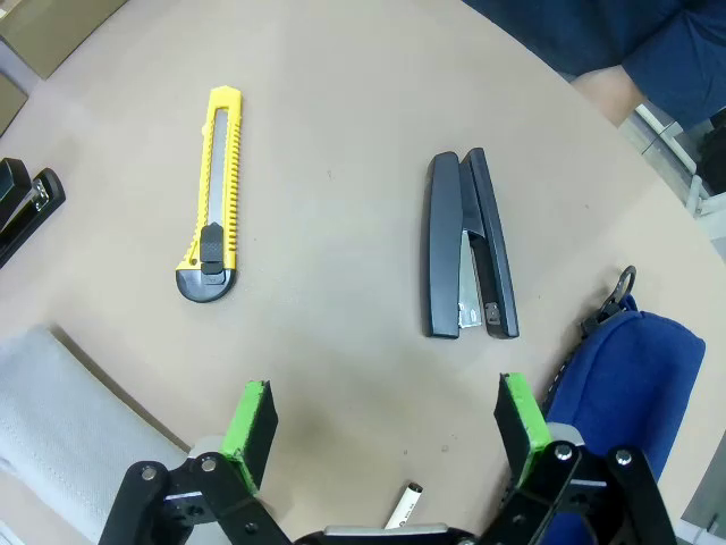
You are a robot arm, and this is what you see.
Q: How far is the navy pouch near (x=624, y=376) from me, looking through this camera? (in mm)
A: Depth: 226 millimeters.
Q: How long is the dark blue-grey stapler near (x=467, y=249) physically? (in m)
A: I make the dark blue-grey stapler near (x=467, y=249) about 0.106 meters.
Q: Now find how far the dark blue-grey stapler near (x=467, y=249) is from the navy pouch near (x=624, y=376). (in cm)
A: My estimate is 13.7 centimeters.
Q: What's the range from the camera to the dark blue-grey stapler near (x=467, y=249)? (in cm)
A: That's 23.9 centimeters.
